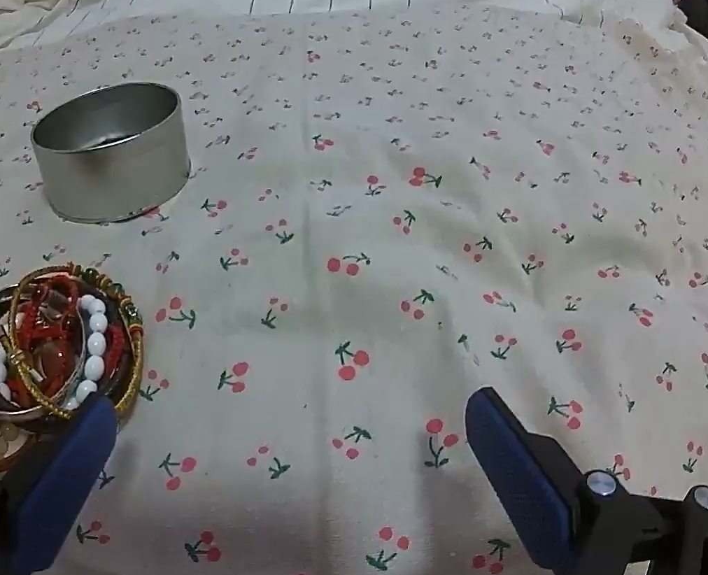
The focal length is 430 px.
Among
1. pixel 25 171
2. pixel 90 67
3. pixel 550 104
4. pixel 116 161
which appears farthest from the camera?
pixel 90 67

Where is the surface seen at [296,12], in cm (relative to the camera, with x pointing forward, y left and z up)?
(49.4, 6.6, 37.2)

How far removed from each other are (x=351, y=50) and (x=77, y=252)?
1.010ft

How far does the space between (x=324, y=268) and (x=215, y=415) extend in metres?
0.075

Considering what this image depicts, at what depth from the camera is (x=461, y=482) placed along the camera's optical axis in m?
0.128

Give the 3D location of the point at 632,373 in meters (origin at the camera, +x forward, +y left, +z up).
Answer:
(0.154, -0.121, -0.037)

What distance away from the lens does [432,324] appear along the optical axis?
16.7 cm

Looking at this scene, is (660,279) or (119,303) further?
(660,279)

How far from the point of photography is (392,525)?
0.387ft

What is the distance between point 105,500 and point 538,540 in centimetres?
13.6

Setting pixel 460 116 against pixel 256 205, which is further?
pixel 460 116

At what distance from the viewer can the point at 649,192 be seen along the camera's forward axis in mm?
244

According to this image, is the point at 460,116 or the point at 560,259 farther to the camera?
the point at 460,116

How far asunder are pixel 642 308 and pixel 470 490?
13.2cm

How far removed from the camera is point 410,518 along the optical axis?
0.120m

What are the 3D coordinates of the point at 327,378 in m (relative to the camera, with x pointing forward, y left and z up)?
(0.159, 0.010, -0.034)

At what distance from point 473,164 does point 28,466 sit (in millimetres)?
250

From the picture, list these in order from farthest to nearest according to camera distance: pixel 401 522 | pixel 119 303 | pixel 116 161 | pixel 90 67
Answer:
pixel 90 67 → pixel 116 161 → pixel 119 303 → pixel 401 522

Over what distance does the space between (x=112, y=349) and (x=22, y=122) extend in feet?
0.921

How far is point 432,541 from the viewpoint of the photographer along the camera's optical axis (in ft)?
0.374

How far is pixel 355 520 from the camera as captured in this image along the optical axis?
11.9 centimetres

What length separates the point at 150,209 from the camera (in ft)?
0.753

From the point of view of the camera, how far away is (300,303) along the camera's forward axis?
0.581 feet
